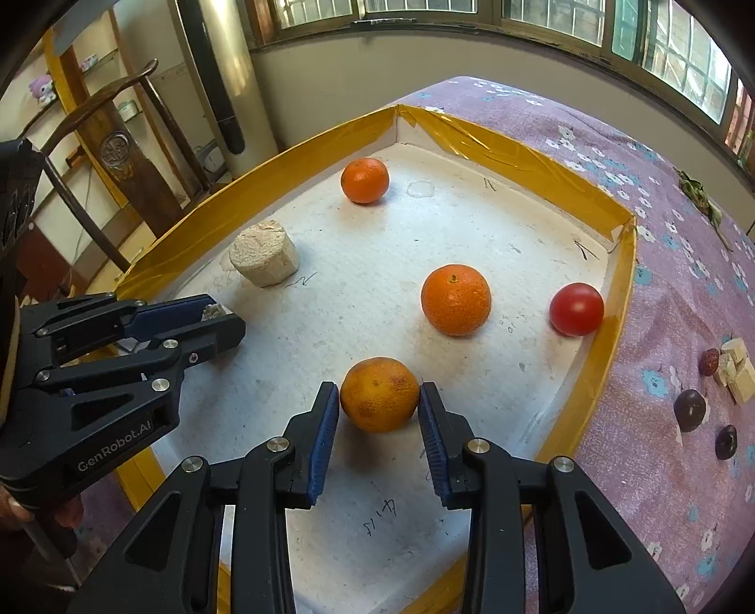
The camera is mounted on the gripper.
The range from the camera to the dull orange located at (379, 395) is 102 millimeters.
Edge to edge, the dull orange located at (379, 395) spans 30 millimeters.
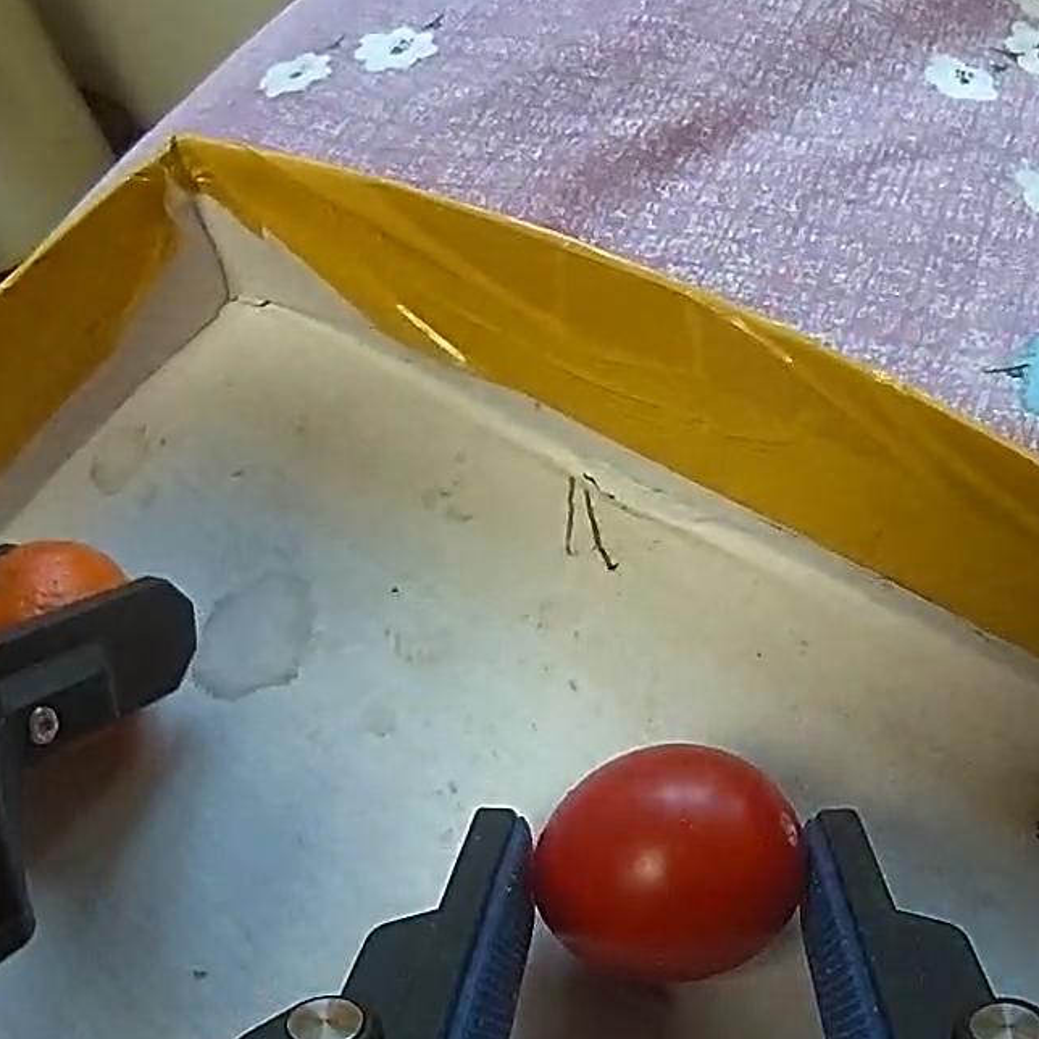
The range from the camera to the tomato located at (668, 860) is 101 millimeters.
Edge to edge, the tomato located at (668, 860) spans 30 millimeters.
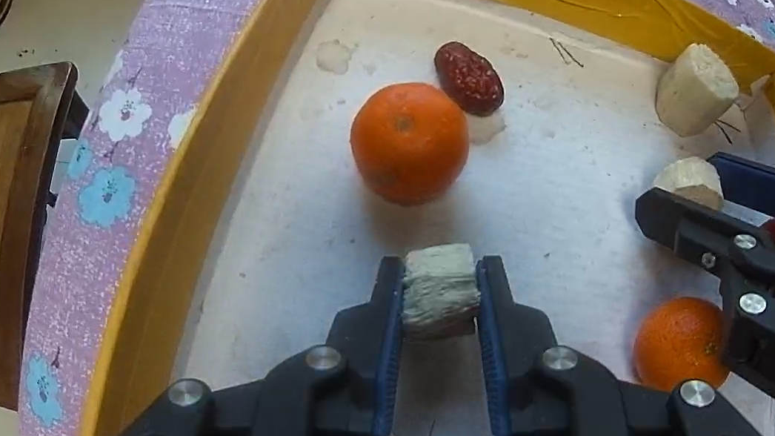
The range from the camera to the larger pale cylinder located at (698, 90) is 164 millimeters.
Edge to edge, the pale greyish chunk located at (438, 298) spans 18 millimeters.
